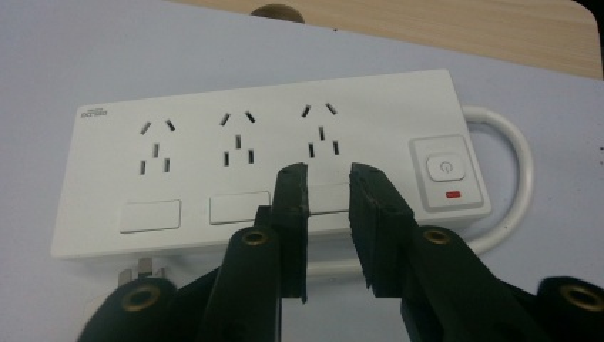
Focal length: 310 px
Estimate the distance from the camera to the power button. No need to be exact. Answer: That's 15 centimeters.
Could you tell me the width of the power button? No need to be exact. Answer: Maybe 2 centimeters.
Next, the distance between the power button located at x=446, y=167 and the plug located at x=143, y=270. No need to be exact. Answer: Around 16 centimeters.
